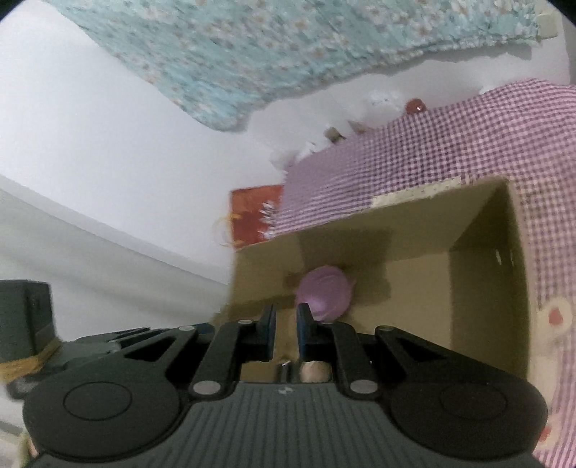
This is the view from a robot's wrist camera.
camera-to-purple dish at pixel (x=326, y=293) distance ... 30.2 centimetres
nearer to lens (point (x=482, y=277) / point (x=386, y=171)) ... point (x=482, y=277)
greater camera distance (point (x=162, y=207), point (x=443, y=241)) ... point (x=162, y=207)
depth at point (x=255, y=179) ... 106.1 centimetres
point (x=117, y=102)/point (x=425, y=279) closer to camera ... point (x=425, y=279)
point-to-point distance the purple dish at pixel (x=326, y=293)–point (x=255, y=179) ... 84.1 centimetres
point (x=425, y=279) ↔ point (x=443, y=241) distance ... 4.6 centimetres
